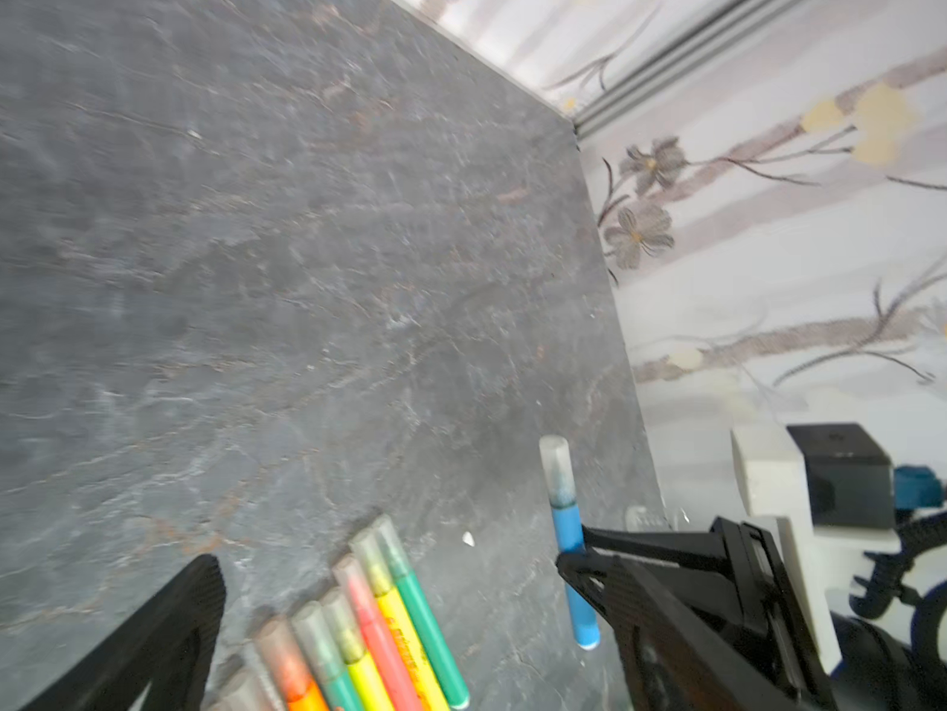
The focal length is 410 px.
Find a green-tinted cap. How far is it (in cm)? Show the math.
Position in the image: (386, 531)
Endpoints: (378, 518), (405, 576)
Span in the image = sqrt((405 - 378)^2 + (576 - 518)^2) = 64 px
Physical span ≈ 3.9 cm
Distance = focal length * physical span / span in the image = 410 * 3.9 / 64 = 25.0 cm
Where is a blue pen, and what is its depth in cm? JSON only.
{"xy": [555, 447], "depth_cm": 21.8}
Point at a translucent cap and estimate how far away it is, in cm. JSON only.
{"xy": [309, 624], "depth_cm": 21.5}
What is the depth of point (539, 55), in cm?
57.4
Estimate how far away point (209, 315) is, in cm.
22.4
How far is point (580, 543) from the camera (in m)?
0.231
